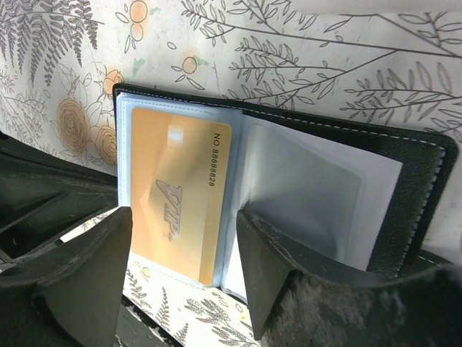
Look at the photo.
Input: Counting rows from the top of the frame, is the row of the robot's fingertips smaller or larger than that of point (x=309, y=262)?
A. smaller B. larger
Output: A
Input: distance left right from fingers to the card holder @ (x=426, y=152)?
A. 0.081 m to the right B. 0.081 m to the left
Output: A
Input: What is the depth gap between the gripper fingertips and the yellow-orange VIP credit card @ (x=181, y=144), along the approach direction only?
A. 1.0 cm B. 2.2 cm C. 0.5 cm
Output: B
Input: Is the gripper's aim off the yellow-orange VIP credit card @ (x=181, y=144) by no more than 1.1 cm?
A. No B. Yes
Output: A
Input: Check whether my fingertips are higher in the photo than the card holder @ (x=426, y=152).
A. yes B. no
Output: B
